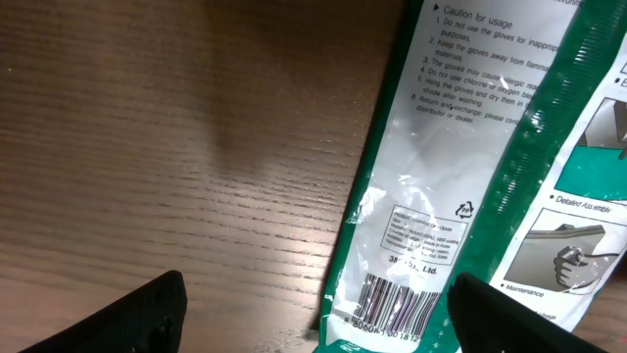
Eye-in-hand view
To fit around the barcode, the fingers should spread 3.5 centimetres.
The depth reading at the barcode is 15.2 centimetres.
